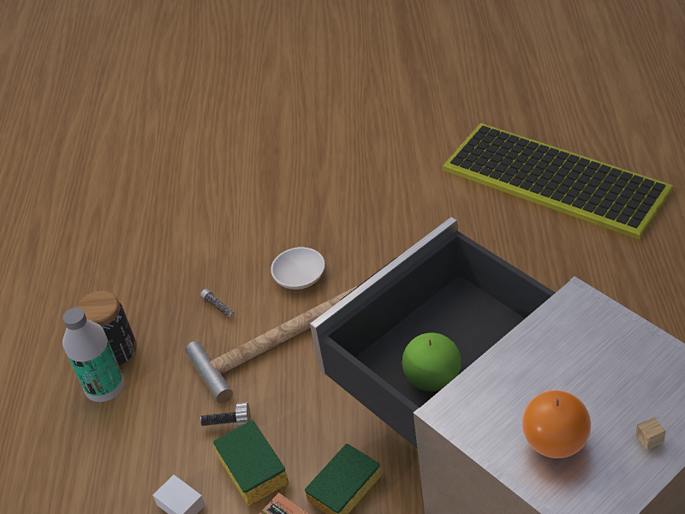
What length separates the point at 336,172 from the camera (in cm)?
187.7

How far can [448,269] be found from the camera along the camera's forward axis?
148.0cm

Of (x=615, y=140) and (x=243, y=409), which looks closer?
(x=243, y=409)

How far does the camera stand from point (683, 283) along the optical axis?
5.275 feet

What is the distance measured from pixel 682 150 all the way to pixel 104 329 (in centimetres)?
99.9

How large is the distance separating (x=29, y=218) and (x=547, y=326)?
100.7cm

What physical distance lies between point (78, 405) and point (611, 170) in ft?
3.056

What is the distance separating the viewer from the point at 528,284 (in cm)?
138.6

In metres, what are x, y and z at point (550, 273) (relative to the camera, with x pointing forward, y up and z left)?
(1.653, -0.026, -0.322)

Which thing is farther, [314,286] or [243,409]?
[314,286]

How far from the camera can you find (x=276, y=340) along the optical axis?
1599mm

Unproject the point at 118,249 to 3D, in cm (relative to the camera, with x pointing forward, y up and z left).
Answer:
(180.4, 1.2, 37.7)

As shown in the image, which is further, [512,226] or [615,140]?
[615,140]

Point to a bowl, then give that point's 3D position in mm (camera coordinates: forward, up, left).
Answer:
[298,268], at (1718, -19, 71)

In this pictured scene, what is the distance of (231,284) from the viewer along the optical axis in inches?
67.55

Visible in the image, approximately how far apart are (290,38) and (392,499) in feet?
3.614

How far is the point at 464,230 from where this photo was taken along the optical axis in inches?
68.56

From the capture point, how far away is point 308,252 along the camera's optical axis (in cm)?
172.0
